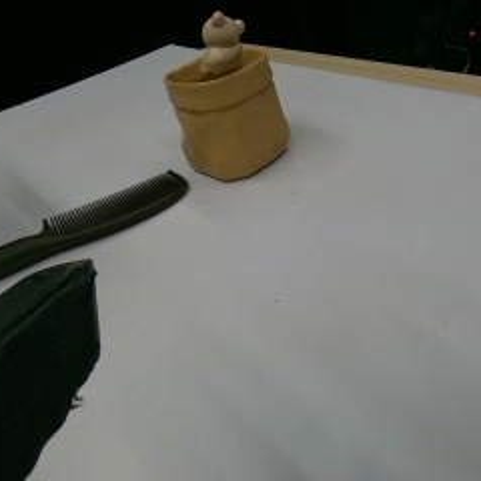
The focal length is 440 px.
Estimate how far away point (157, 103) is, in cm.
49.3
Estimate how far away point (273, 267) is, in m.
0.252
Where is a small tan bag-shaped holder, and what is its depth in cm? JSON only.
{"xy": [229, 113], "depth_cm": 29.7}
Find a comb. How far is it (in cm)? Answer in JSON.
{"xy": [129, 205], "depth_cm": 31.8}
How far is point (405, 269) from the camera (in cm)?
23.4
